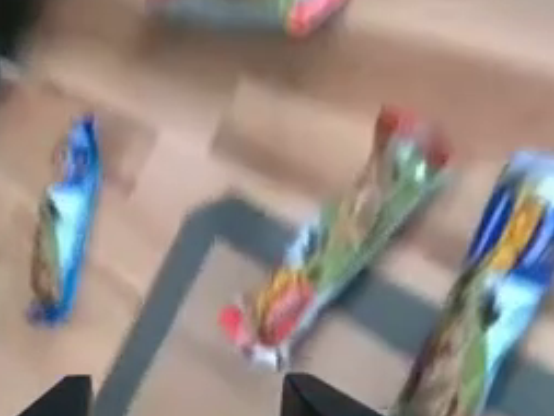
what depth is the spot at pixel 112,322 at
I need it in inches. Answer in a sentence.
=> The camera's distance to the spot at pixel 112,322 comes out to 16.3 in.
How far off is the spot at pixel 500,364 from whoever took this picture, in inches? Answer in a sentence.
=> In camera coordinates, the spot at pixel 500,364 has a depth of 11.8 in.
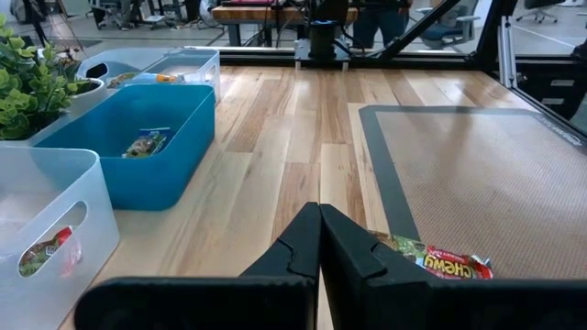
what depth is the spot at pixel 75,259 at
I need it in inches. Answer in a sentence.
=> The camera's distance to the spot at pixel 75,259 comes out to 8.5 in.
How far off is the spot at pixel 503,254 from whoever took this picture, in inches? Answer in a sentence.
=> In camera coordinates, the spot at pixel 503,254 has a depth of 10.2 in.
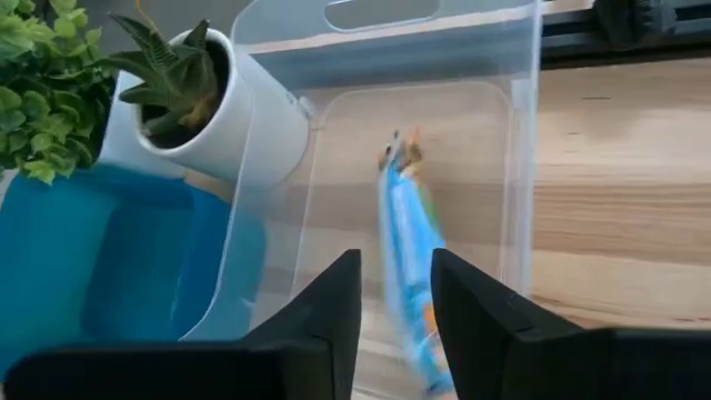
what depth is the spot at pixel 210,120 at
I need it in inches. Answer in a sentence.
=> The camera's distance to the spot at pixel 210,120 comes out to 7.4 in.
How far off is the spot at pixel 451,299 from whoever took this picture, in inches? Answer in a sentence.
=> In camera coordinates, the spot at pixel 451,299 has a depth of 3.3 in.
